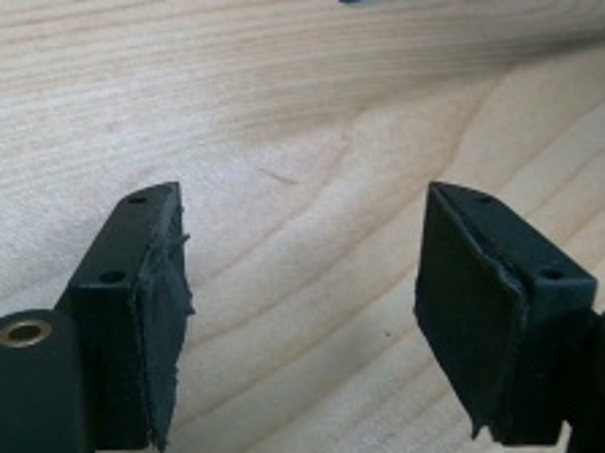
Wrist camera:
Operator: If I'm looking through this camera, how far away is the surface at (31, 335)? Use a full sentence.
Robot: The range from the camera to the surface at (31, 335) is 0.070 m.
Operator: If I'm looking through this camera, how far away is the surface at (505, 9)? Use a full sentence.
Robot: The range from the camera to the surface at (505, 9) is 0.183 m.
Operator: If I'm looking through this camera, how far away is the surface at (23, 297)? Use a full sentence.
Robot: The range from the camera to the surface at (23, 297) is 0.102 m.
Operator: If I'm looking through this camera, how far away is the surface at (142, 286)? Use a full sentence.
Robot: The range from the camera to the surface at (142, 286) is 0.074 m.
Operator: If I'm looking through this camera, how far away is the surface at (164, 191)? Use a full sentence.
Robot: The range from the camera to the surface at (164, 191) is 0.099 m.
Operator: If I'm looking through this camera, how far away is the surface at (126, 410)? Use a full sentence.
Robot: The range from the camera to the surface at (126, 410) is 0.075 m.
